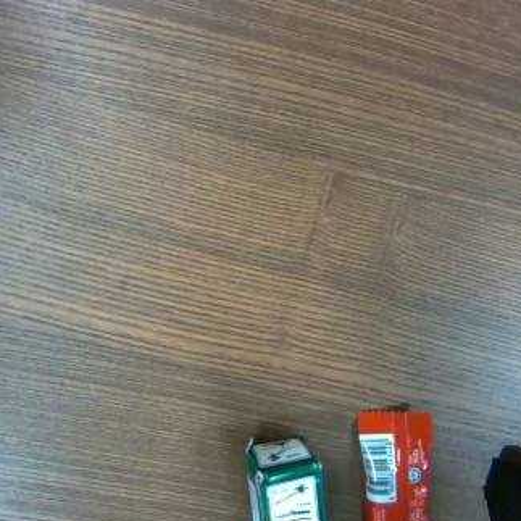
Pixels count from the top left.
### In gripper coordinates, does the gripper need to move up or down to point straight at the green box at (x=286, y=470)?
Down.

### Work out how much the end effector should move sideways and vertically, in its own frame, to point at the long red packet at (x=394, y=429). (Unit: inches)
3.0 inches right; 3.8 inches down.

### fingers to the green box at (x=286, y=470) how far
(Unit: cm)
13.7 centimetres.

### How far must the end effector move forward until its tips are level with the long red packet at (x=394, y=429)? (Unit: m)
0.123 metres.

